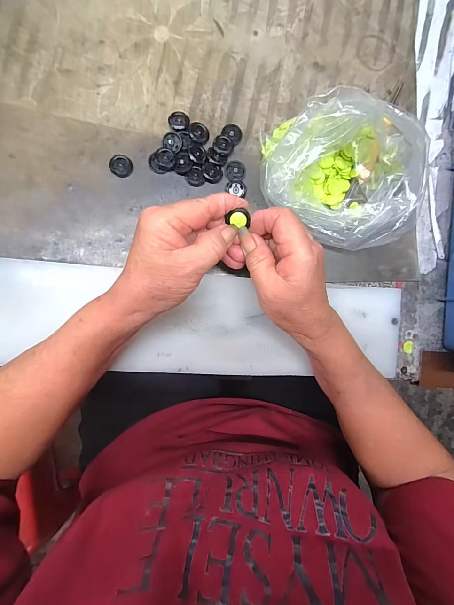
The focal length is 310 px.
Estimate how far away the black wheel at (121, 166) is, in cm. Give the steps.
Edge pixels: (108, 166), (133, 166)
Real size ≈ 2.3 cm
Size in the image = 133 − 108 = 25 px
Distance from the camera = focal length × real size ÷ size in the image = 310 × 2.3 ÷ 25 = 28.5 cm
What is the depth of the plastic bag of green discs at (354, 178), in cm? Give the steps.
Edge pixels: (261, 168), (426, 168)
Real size ≈ 14.9 cm
Size in the image = 426 − 261 = 165 px
Distance from the camera = focal length × real size ÷ size in the image = 310 × 14.9 ÷ 165 = 28.0 cm
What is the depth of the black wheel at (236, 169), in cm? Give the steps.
Edge pixels: (224, 170), (245, 170)
Real size ≈ 2.2 cm
Size in the image = 245 − 224 = 21 px
Distance from the camera = focal length × real size ÷ size in the image = 310 × 2.2 ÷ 21 = 32.5 cm
